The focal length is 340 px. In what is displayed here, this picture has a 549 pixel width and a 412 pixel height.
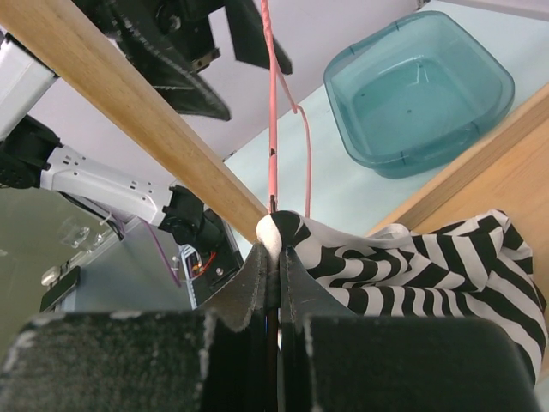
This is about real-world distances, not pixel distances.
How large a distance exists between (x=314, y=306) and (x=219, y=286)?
0.573m

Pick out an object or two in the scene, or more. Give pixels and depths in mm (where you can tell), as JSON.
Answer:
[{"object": "hanger wire", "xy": [273, 103]}, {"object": "rod", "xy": [147, 112], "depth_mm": 128}]

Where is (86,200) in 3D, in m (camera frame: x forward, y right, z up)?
(0.873, -0.504, 0.020)

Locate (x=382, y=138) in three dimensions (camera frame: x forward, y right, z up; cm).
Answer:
(63.4, 19.7, 13.1)

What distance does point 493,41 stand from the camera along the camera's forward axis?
0.632 metres

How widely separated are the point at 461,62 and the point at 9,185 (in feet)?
2.508

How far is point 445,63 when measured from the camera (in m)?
0.642

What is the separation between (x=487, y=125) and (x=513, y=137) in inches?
2.30

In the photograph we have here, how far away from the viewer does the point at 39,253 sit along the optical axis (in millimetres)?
961

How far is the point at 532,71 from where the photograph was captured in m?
0.550

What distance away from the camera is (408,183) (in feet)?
1.792

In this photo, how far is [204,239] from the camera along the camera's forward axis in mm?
652

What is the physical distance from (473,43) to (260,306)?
62.6 cm

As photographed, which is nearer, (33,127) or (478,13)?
(33,127)

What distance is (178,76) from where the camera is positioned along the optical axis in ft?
0.885

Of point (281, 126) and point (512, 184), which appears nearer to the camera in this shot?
point (512, 184)

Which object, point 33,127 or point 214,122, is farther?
point 214,122

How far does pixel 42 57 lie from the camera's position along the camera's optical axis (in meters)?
0.108
